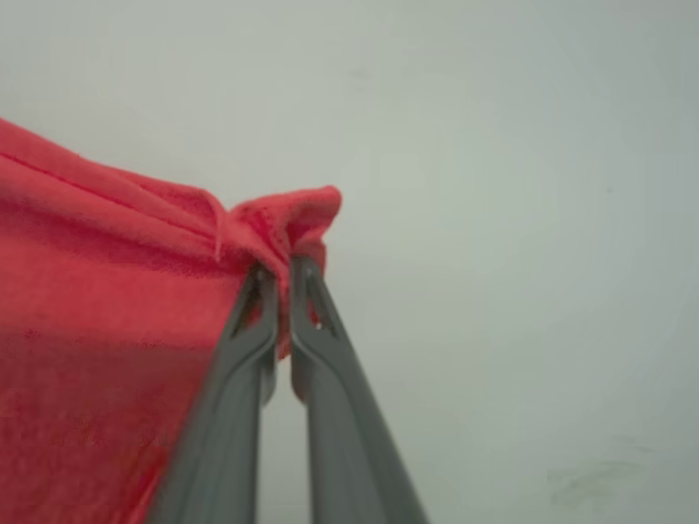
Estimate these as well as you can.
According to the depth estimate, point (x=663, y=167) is 346 mm from the camera.
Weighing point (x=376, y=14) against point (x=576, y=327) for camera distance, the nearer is point (x=376, y=14).
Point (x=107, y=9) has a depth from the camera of 282 mm.
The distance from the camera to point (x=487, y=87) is 319 mm.
